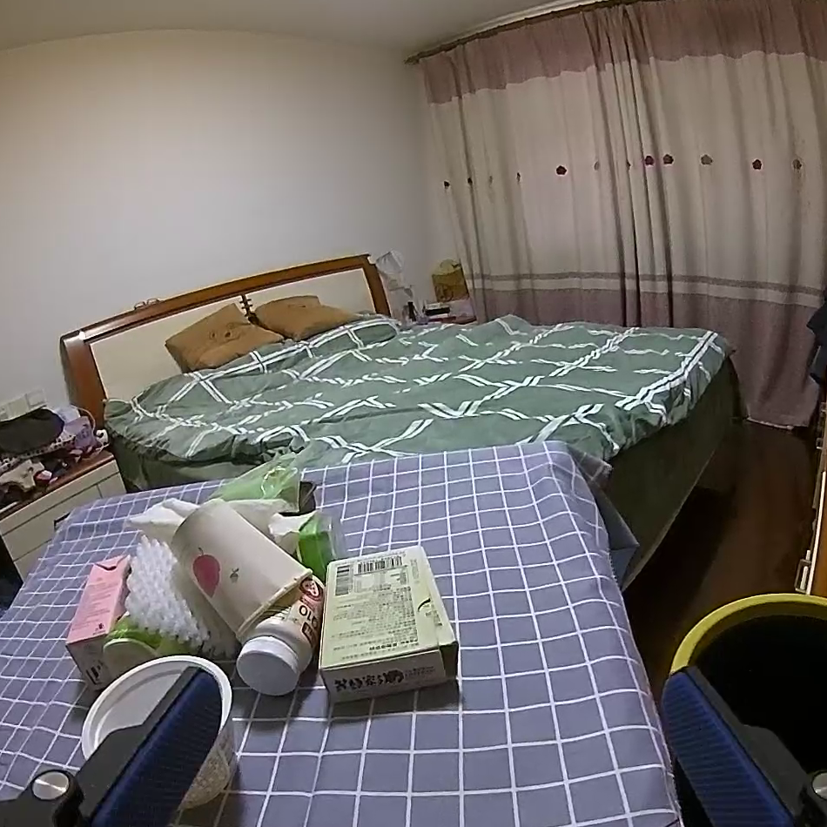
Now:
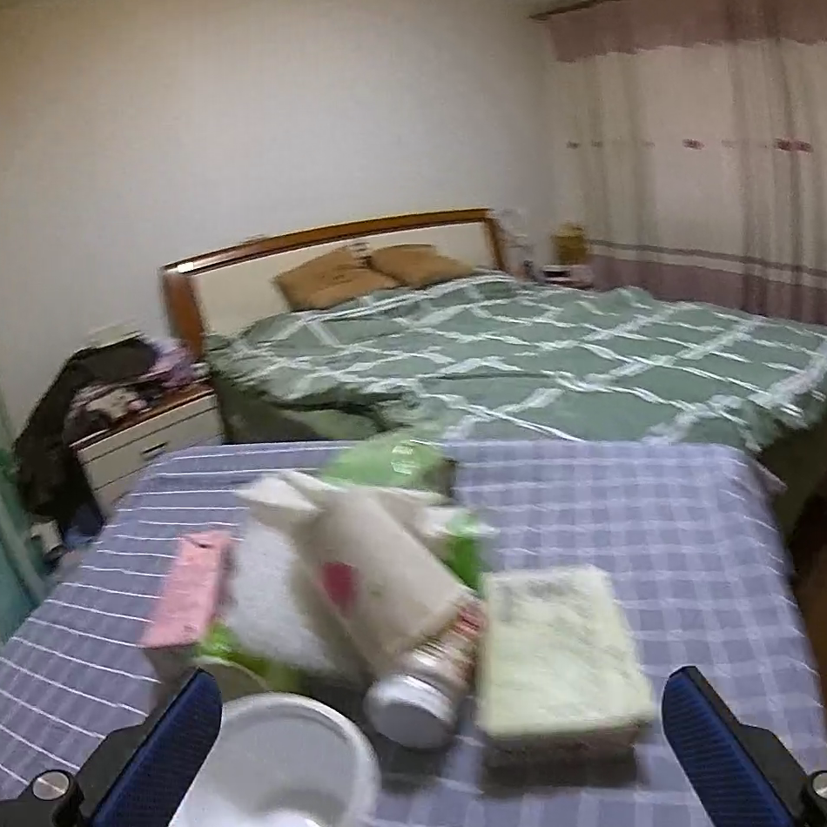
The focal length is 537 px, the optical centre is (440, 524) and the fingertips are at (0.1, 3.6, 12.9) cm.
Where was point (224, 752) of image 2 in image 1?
[122, 706]
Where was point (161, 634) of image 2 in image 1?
[78, 633]
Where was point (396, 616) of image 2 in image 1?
[251, 592]
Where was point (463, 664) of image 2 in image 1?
[309, 626]
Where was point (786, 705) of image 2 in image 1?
[593, 634]
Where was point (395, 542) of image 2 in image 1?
[247, 536]
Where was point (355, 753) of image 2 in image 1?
[220, 688]
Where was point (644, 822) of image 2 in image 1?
[466, 732]
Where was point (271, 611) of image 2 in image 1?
[160, 600]
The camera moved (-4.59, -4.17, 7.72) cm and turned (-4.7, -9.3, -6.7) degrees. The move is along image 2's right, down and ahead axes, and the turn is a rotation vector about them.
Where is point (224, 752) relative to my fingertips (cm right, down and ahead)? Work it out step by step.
In image 1: (122, 706)
Lens distortion: large, but it mostly cancels out here
With the camera's turn undone = (122, 706) rotated by (4.7, 9.3, 6.7) degrees = (221, 617)
Shift in y = 617 - 752 = -135 px
Pixels from centre = 617 - 524 = 93 px
Depth = (focal length * move down - pixels from centre * move ahead) / shift = (537 * (-4.17) - 93 * 7.72) / (-135) = (-2239.29 - 717.96) / (-135) = -2957.25 / (-135) = 21.9 cm
Right of the camera: about -10.1 cm
Down from the camera: about 10.6 cm
Offset = (right, down, depth) - fingertips = (-10.1, 10.6, 21.9) - (0.1, 3.6, 12.9) = (-10.2, 7.0, 9.0) cm
If I closed now, would that point be between the fingertips? no
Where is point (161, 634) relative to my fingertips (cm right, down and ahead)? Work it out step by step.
In image 1: (78, 633)
Lens distortion: large, but it mostly cancels out here
With the camera's turn undone = (78, 633) rotated by (4.7, 9.3, 6.7) degrees = (189, 546)
Shift in y = 546 - 634 = -88 px
Pixels from centre = 546 - 524 = 22 px
Depth = (focal length * move down - pixels from centre * move ahead) / shift = (537 * (-4.17) - 22 * 7.72) / (-88) = (-2239.29 - 169.84) / (-88) = -2409.13 / (-88) = 27.4 cm
Right of the camera: about -16.0 cm
Down from the camera: about 6.3 cm
Offset = (right, down, depth) - fingertips = (-16.0, 6.3, 27.4) - (0.1, 3.6, 12.9) = (-16.1, 2.7, 14.5) cm
If I closed now, would that point be between the fingertips? no
